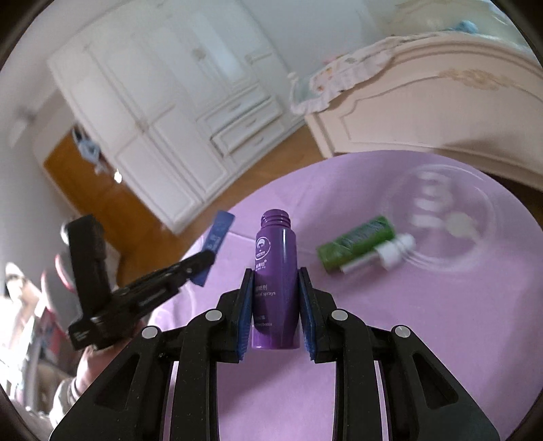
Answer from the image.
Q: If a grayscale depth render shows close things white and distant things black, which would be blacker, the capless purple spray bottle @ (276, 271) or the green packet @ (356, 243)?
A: The green packet.
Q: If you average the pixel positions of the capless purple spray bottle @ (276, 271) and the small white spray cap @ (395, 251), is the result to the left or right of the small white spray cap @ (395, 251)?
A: Left.
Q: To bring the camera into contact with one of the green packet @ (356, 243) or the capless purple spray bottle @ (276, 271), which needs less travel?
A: The capless purple spray bottle.
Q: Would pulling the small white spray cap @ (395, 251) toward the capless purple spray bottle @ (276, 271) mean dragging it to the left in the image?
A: Yes.
